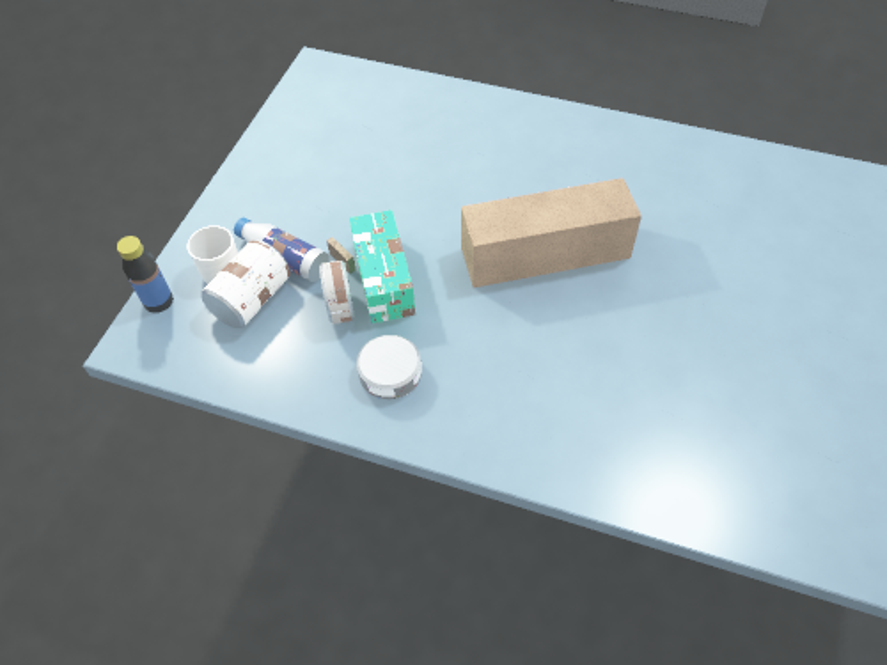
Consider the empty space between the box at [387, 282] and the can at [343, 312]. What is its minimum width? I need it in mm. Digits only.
19
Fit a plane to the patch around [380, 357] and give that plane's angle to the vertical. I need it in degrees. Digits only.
90
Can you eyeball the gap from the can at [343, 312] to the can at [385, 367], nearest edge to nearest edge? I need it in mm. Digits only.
45
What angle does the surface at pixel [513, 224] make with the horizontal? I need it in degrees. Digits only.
0
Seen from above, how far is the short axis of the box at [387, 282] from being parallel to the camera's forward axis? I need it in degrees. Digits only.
77
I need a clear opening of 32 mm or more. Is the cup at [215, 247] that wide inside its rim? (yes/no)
yes
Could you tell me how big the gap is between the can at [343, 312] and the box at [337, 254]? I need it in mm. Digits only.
22
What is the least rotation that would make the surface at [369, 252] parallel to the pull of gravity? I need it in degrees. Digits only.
90
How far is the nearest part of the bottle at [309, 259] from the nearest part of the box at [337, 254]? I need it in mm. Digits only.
12
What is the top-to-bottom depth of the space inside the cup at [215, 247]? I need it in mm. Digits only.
66
